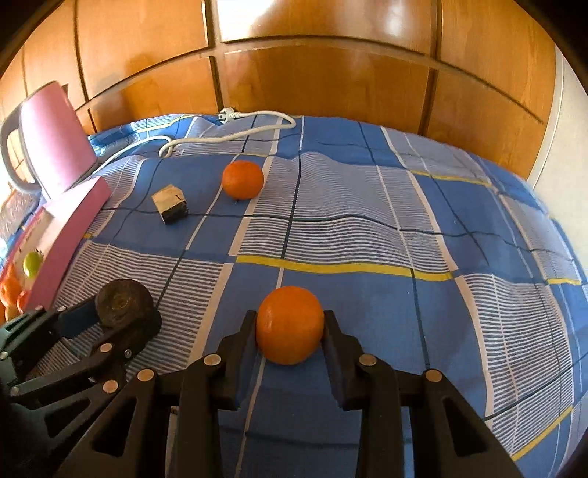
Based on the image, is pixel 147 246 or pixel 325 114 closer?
pixel 147 246

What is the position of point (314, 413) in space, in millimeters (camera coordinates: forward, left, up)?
(91, -13, -77)

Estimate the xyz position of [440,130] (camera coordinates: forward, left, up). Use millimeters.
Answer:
(321, -300, 250)

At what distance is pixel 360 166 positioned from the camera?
0.782 ft

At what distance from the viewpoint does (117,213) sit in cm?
20.2

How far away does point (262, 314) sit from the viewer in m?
0.106

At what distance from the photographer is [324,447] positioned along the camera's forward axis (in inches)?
3.06

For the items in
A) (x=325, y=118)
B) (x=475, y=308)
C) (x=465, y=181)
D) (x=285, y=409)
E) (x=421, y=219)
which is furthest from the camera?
(x=325, y=118)

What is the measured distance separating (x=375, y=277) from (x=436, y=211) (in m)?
0.115

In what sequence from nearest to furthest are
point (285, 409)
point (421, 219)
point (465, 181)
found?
point (285, 409), point (421, 219), point (465, 181)

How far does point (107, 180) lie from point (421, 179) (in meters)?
0.428

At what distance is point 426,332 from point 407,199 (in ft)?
0.459

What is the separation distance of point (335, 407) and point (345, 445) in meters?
0.022

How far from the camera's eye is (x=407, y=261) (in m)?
0.151

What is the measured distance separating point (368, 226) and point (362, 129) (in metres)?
0.223

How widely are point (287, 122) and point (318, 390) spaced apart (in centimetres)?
33.8

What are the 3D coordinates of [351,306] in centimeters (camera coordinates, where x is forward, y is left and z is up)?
(13.2, -3.8, -3.0)

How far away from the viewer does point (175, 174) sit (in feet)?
0.755

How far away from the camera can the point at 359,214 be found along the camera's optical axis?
186mm

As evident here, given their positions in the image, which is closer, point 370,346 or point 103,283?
point 370,346

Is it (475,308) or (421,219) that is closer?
(475,308)

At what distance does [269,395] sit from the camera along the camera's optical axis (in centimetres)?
9.8

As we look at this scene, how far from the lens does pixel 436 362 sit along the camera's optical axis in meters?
0.100
